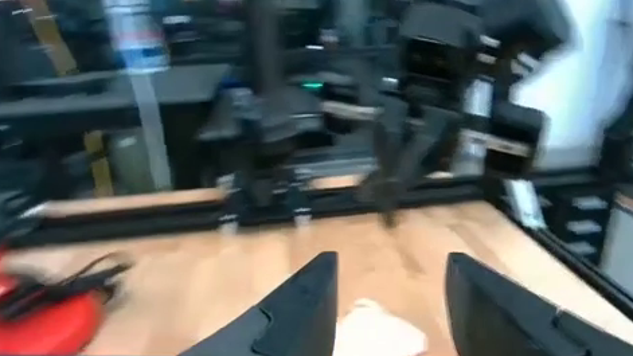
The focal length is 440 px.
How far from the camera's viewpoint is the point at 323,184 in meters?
0.758

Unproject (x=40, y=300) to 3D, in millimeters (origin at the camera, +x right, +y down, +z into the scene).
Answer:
(-267, 119, 435)

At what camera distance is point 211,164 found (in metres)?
0.987

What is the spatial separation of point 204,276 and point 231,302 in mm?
73

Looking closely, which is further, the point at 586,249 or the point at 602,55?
the point at 602,55

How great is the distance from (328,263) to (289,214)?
1.839ft

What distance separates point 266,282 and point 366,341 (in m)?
0.164

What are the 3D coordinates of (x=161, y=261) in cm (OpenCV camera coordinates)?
(-20.0, 10.9, 57.8)

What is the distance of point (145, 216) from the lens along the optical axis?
67.9 cm

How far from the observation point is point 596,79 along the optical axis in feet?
9.808

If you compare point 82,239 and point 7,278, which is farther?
point 82,239

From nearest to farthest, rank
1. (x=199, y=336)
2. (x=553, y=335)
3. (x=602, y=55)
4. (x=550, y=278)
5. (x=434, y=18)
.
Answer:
(x=553, y=335) < (x=434, y=18) < (x=199, y=336) < (x=550, y=278) < (x=602, y=55)

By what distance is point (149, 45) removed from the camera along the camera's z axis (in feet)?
4.021

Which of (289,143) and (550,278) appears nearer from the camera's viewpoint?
(550,278)

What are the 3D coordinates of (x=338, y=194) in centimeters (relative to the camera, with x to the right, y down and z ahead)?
(3.6, 2.6, 69.6)

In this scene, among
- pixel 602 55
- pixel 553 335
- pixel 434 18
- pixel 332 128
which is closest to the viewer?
pixel 553 335

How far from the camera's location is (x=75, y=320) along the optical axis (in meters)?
0.426

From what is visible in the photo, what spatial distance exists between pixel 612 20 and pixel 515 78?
321.1cm

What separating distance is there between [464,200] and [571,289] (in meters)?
0.256

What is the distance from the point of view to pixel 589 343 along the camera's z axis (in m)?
0.058

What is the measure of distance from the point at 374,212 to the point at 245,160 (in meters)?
0.212

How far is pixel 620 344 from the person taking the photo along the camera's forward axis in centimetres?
5.8

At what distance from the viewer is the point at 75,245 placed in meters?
0.636
